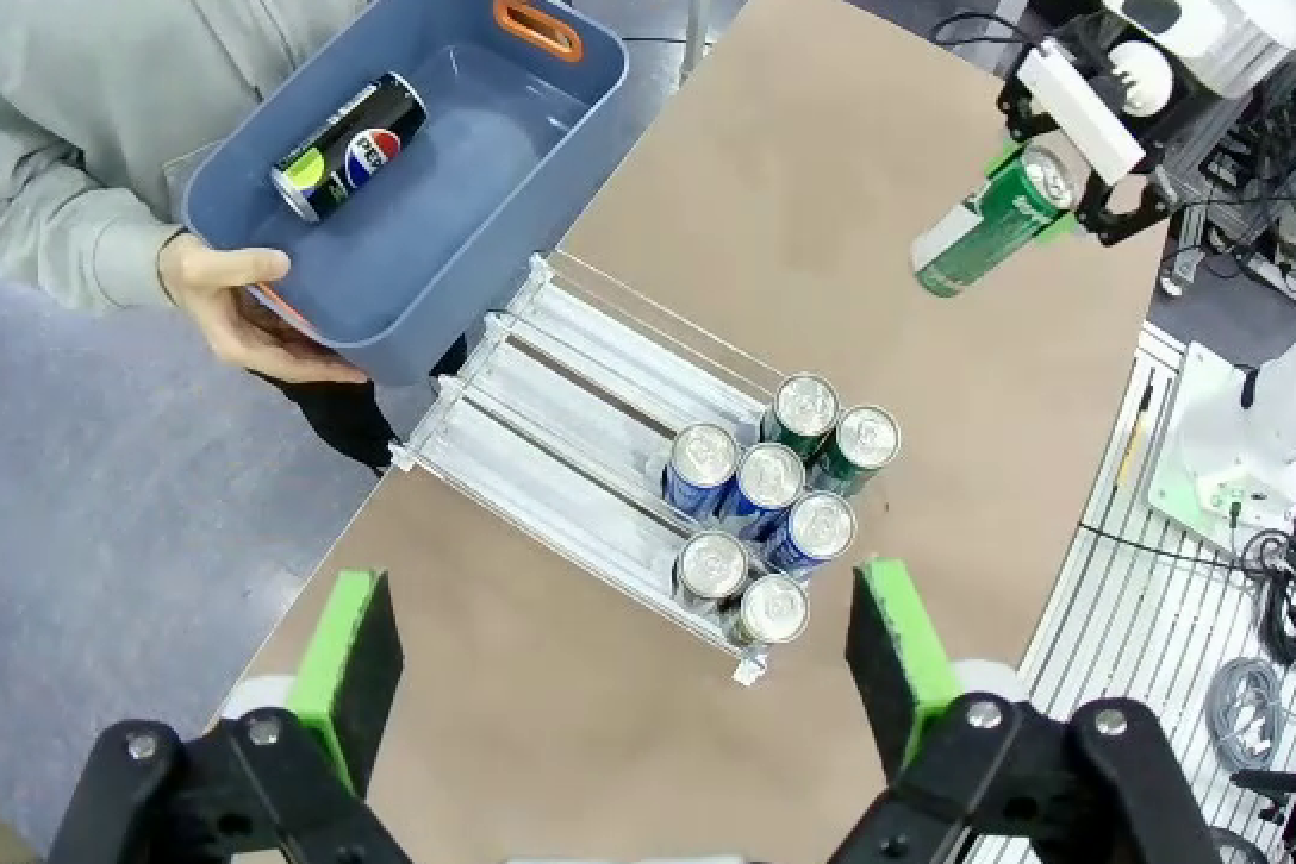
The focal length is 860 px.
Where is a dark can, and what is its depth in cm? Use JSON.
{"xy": [773, 474], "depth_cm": 62.7}
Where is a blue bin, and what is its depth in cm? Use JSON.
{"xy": [491, 72], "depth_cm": 68.7}
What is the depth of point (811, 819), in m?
0.64
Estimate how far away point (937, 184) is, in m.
0.91
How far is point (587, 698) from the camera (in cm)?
68.6
